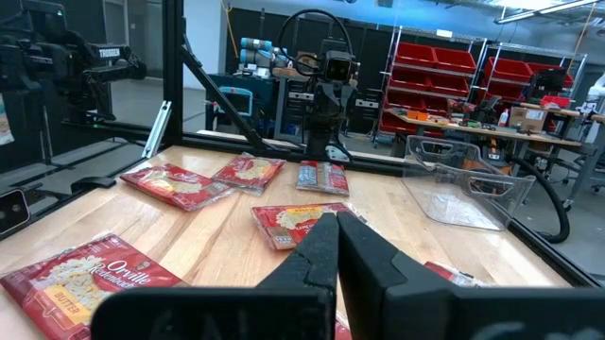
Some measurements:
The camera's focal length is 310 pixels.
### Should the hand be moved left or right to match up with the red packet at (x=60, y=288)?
Left

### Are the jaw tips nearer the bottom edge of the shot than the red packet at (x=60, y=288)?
No

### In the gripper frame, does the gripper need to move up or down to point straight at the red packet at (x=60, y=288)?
Down

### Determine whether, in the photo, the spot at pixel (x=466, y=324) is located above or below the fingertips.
Below

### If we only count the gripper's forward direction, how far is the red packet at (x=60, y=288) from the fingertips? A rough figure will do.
13 cm

